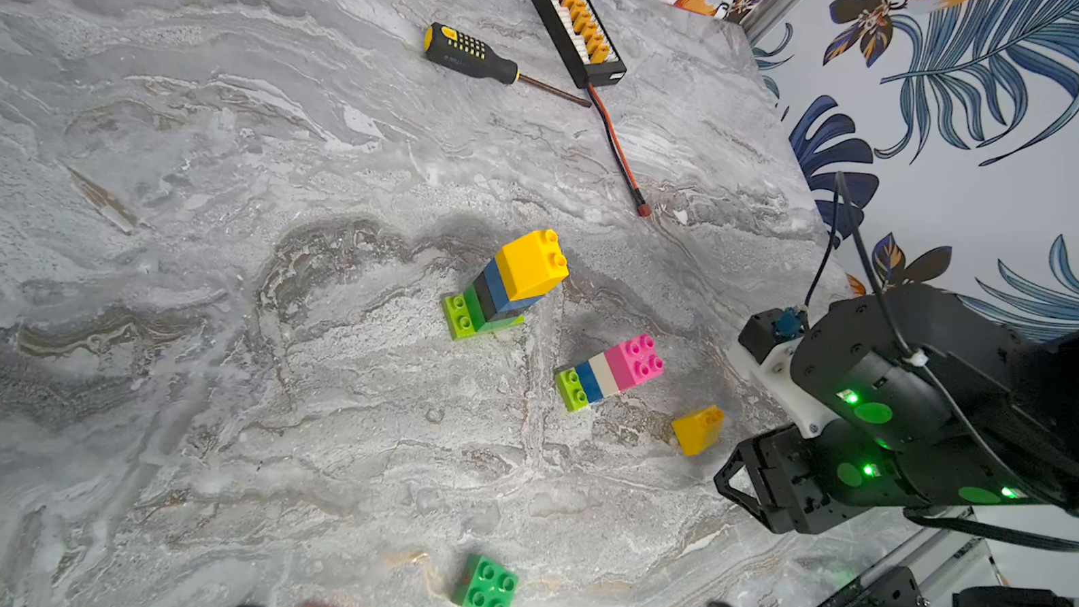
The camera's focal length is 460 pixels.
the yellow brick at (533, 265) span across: 4 centimeters.
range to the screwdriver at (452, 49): 41 centimeters.
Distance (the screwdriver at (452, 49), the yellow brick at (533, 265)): 25 centimeters.
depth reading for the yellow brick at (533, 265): 29 centimeters.
